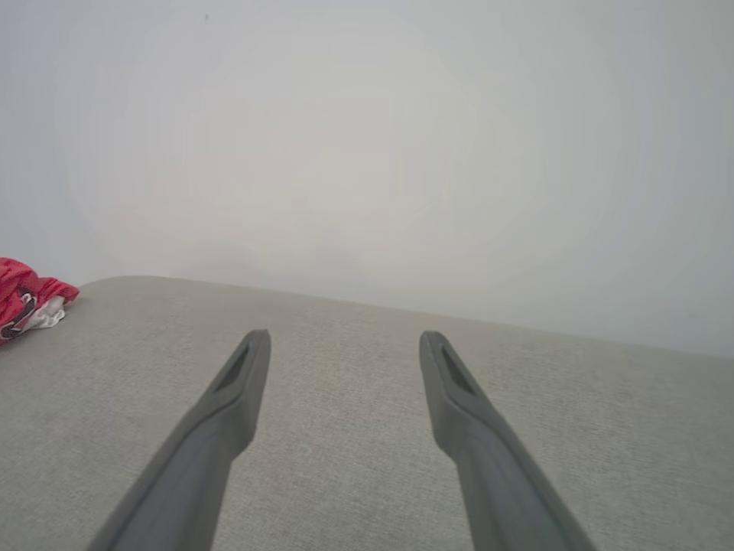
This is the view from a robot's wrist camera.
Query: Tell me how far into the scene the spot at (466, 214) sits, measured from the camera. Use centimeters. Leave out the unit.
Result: 51.7
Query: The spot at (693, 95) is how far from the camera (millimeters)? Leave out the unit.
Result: 396
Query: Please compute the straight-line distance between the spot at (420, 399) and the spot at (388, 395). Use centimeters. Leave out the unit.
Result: 2.5
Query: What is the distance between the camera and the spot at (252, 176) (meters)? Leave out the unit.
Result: 0.583
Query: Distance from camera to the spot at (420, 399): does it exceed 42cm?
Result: nope
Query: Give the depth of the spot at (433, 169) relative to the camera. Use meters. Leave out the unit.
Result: 0.502
